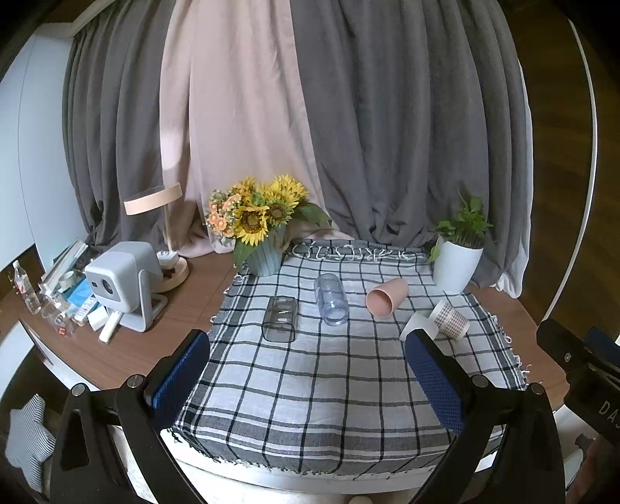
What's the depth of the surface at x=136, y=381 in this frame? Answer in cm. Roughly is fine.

It's 6 centimeters away.

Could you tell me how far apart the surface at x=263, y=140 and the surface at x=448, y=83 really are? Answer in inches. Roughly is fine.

23 inches

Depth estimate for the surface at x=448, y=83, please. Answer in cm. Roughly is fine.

43 centimeters or so.

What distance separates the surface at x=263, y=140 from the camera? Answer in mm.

Somewhere near 616 millimeters.

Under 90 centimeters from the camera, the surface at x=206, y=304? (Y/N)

Y

